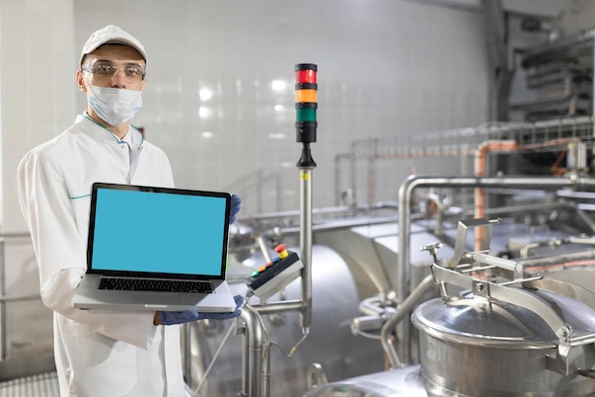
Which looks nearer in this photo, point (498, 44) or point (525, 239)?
point (525, 239)

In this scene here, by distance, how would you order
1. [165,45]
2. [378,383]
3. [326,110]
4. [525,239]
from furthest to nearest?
[326,110] → [165,45] → [525,239] → [378,383]

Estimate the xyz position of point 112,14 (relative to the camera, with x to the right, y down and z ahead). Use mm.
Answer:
(-1031, -1029, 2988)

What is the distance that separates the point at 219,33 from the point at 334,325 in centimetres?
199

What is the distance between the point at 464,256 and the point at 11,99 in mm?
2278

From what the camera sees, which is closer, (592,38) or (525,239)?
(525,239)

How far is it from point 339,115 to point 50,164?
2.88 meters

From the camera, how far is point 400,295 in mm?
1991

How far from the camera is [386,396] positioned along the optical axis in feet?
3.73

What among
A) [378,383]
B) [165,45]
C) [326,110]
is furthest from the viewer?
[326,110]

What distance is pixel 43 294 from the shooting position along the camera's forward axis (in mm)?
997

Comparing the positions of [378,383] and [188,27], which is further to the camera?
[188,27]

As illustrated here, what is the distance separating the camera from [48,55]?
2628 mm

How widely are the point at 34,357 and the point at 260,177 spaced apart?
164 centimetres

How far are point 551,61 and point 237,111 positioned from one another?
2580 mm

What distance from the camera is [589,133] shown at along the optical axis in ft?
12.4

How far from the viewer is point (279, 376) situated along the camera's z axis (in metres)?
2.02

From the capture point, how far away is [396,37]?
393 cm

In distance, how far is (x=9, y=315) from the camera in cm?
266

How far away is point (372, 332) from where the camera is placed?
2189 millimetres

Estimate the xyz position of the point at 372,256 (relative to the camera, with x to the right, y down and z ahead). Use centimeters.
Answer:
(34, 26, 242)

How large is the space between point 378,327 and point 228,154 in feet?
6.00

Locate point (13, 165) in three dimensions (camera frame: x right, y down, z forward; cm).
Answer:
(-138, -16, 260)
